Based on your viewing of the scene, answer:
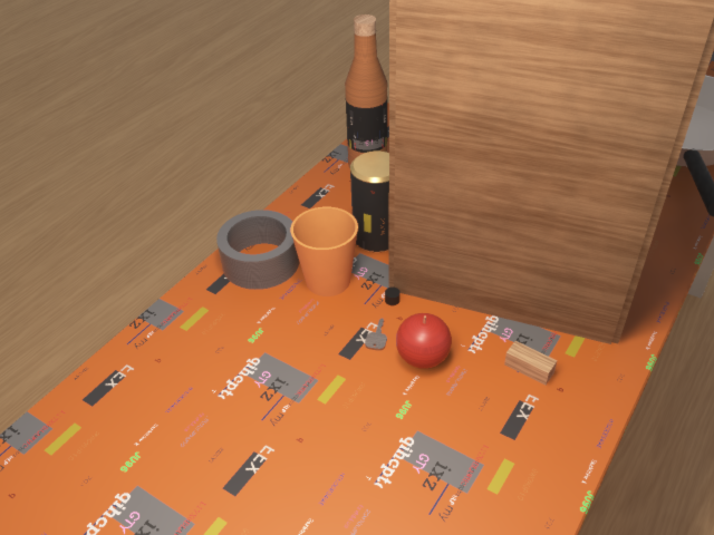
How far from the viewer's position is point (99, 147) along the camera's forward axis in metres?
2.314

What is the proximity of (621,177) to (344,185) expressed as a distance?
47.4 cm

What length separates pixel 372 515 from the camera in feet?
2.296

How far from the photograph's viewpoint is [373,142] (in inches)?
42.03

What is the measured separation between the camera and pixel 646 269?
3.081 feet

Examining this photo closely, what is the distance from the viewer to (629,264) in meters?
0.766

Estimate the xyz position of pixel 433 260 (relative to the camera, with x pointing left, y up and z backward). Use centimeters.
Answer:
(-9.0, 0.9, -86.2)

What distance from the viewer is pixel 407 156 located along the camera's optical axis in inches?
30.63

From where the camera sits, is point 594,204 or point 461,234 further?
point 461,234

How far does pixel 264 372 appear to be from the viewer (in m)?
0.831

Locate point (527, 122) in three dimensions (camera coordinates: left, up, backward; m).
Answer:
(-0.163, 0.139, -0.701)

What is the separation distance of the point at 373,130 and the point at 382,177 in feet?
0.600

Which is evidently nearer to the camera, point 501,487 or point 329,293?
point 501,487

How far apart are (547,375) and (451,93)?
1.050 feet

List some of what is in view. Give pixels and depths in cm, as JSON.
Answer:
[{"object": "key", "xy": [376, 338], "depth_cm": 86.0}, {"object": "cup", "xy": [328, 262], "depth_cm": 86.7}, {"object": "can", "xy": [370, 200], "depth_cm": 91.3}]

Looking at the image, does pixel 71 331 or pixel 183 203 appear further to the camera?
pixel 183 203

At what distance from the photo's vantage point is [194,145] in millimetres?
2308

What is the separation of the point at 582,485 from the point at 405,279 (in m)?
0.315
